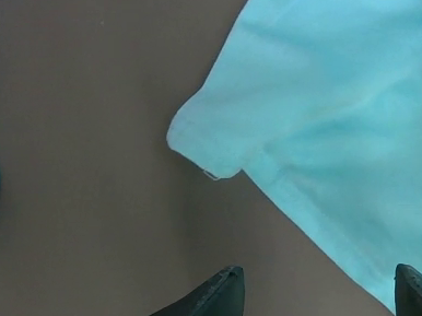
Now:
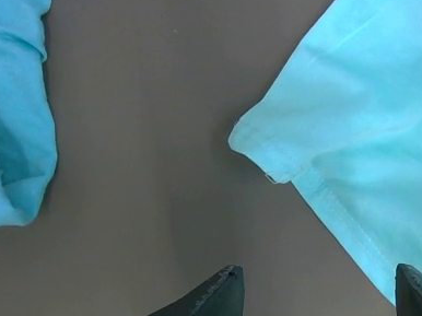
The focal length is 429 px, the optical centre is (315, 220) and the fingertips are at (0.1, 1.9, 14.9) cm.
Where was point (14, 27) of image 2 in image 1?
out of view
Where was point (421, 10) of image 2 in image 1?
out of view
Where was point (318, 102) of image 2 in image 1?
[260, 83]
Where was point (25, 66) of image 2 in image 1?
out of view
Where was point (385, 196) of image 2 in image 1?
[347, 178]
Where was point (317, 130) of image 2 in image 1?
[259, 116]
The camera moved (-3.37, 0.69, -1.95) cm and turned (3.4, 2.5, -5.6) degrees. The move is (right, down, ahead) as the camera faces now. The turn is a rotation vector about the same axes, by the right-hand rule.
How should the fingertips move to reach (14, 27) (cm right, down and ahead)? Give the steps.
Match in image 1: out of view, so can't triangulate
Depth ≈ 23.6 cm
Right of the camera ≈ -16.8 cm
Down from the camera ≈ -10.8 cm
From the fingertips = (right, down, depth) − fingertips = (-16.8, -10.8, 23.6) − (0.1, 1.9, 14.9) = (-16.9, -12.7, 8.7) cm
Would the fingertips close on that exact spot? no
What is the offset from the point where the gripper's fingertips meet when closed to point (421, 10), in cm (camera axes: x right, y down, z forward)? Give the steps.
Match in image 1: out of view, so can't triangulate
Depth ≈ 26.2 cm
Right of the camera ≈ 6.6 cm
Down from the camera ≈ -13.0 cm
From the fingertips = (right, down, depth) − fingertips = (6.6, -13.0, 26.2) − (0.1, 1.9, 14.9) = (6.5, -14.9, 11.3) cm
Would the fingertips close on that exact spot? no
